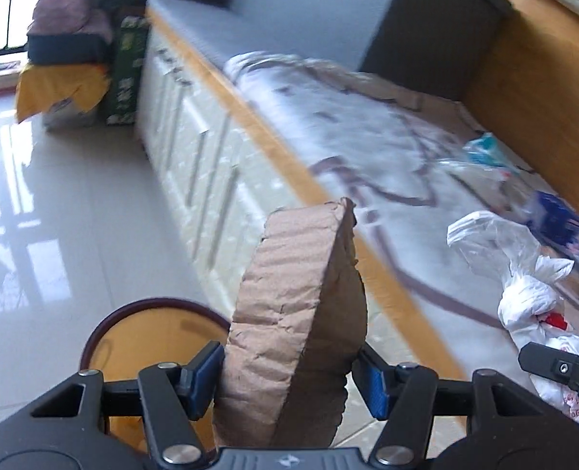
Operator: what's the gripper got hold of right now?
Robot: it looks like it's holding a wrinkled brown package between its black fingers.
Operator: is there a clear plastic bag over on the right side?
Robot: yes, on the right edge
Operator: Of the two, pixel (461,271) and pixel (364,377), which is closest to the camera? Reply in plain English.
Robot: Should be pixel (364,377).
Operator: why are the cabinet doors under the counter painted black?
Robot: they aren't black, the cabinet doors are a cream or off-white colour.
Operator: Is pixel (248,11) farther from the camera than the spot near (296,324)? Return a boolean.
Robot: true
